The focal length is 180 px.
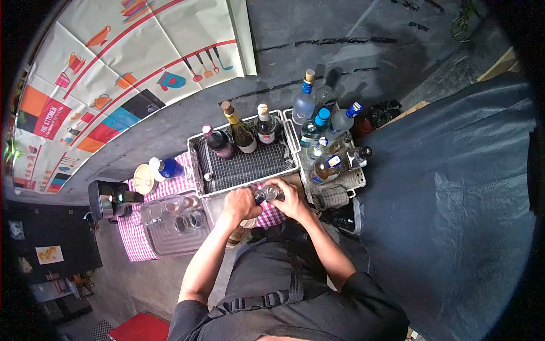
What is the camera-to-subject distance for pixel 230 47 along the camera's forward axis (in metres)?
0.307

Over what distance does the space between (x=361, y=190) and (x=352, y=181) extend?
0.176 m

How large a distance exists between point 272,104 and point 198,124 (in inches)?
11.75

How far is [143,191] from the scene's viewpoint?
73.8cm

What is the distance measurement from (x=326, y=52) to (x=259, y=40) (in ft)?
0.686

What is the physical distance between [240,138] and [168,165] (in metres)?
0.305

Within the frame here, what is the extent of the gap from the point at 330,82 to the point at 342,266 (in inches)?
21.98

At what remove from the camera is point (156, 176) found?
0.723m

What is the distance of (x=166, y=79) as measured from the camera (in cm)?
33.0

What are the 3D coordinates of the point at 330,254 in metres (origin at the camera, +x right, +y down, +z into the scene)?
(0.155, 0.225, 0.416)

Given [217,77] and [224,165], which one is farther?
[224,165]

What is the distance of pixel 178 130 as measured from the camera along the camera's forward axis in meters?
0.601

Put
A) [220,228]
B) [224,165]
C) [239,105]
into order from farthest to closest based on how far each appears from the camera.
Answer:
[224,165], [239,105], [220,228]

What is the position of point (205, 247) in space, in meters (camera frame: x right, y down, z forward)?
(-0.166, 0.188, 0.380)

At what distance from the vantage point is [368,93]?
75.0 cm

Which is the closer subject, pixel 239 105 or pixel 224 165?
pixel 239 105

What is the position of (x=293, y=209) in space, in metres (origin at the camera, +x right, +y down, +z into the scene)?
(0.054, 0.103, 0.459)

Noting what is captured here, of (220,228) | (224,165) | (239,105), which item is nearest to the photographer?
(220,228)

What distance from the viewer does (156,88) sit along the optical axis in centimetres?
33.8

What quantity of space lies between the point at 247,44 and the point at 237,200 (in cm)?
38.3

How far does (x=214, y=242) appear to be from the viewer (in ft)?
1.252

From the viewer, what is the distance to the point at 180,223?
721 millimetres
